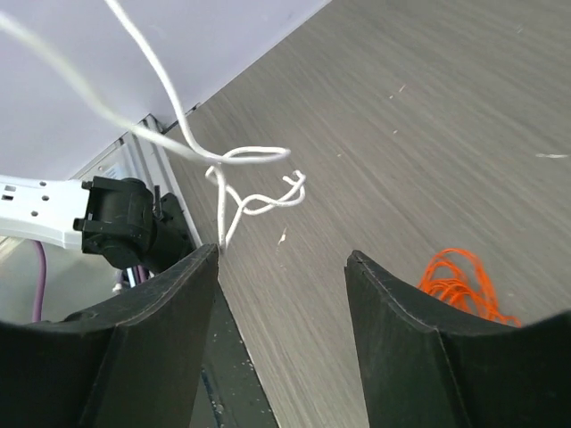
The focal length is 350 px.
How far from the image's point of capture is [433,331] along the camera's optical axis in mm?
63

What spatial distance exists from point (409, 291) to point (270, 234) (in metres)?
0.344

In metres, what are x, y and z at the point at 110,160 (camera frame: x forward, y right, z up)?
(0.643, -0.327, 0.099)

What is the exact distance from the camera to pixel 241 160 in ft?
1.631

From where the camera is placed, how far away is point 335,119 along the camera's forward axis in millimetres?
468

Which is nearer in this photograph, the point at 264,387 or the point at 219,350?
the point at 264,387

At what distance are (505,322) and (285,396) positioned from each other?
217 mm

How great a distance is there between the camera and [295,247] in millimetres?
415

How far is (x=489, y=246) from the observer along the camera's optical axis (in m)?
0.329

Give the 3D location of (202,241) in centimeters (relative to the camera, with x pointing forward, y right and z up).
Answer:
(47.8, -11.5, -3.8)

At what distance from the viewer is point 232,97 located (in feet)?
1.890

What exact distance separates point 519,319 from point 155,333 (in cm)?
32.1

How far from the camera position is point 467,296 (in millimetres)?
319

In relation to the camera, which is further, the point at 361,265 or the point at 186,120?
the point at 186,120

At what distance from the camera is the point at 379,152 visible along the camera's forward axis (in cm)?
41.9

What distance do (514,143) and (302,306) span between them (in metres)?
0.280

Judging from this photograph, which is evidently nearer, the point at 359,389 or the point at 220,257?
the point at 359,389

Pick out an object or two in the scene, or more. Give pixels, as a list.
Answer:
- white cable (236,196)
